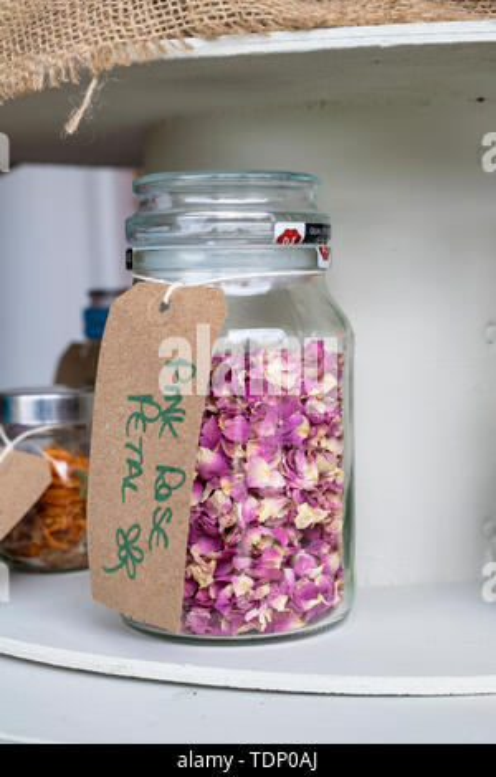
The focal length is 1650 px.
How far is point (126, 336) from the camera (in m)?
0.64
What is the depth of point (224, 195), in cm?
64.0
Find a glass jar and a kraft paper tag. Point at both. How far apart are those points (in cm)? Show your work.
Glass jar: pixel (260, 400), depth ≈ 63.1 cm
Kraft paper tag: pixel (147, 445), depth ≈ 63.1 cm
Offset in the image plane ≈ 4.6 cm
Depth offset = 63.1 - 63.1 = 0.0 cm
Distance = sqrt(offset in the image plane^2 + depth offset^2) = sqrt(4.6^2 + 0.0^2) = 4.6 cm
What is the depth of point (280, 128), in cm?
71.9
